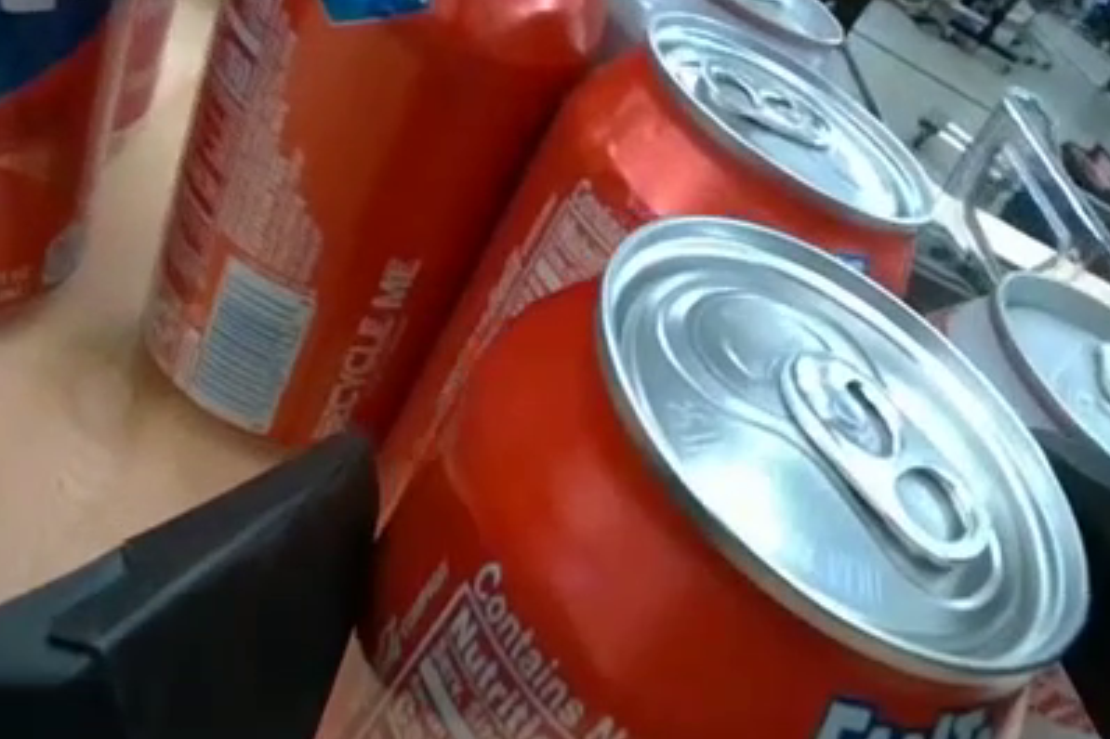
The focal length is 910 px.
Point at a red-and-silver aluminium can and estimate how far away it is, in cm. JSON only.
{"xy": [729, 584], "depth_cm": 7.0}
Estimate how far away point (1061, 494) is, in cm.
9.1
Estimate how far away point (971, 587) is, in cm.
7.8
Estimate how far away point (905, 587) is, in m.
0.07
